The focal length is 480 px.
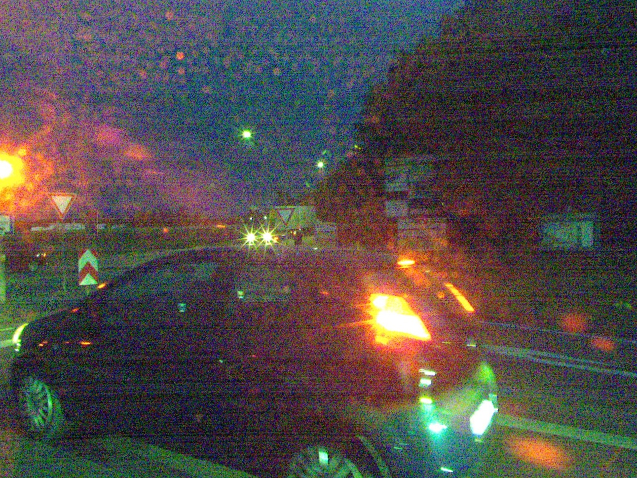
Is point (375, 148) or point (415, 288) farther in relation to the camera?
point (375, 148)

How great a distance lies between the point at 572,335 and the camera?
338 inches

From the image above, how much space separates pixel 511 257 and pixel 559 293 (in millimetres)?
5947

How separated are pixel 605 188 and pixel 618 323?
11032mm

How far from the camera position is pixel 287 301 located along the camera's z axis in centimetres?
296

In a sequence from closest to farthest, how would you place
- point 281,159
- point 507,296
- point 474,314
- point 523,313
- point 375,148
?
point 474,314 → point 523,313 → point 507,296 → point 375,148 → point 281,159

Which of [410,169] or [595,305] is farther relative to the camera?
[410,169]

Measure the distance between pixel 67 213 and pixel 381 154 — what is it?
58.0ft

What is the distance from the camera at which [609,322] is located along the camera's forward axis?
30.1ft

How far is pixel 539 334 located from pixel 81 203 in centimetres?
1233

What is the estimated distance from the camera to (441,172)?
2228 cm

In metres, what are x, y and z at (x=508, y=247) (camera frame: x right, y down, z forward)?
(7.80, 0.34, 21.00)

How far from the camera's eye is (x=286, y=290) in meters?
2.78

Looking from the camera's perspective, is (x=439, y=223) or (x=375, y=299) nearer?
(x=375, y=299)

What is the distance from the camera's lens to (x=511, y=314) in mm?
10159

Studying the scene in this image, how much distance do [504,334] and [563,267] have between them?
1293 centimetres

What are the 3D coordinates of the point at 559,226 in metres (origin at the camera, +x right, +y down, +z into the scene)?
(9.71, -0.50, 20.82)

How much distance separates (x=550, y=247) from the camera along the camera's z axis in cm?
2091

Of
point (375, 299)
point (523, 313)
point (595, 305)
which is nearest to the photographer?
point (375, 299)

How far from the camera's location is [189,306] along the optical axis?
329 centimetres

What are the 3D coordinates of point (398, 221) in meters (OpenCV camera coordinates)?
(5.00, -1.06, 31.60)

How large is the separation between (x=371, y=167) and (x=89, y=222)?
87.4 ft

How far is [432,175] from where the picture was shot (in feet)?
84.4
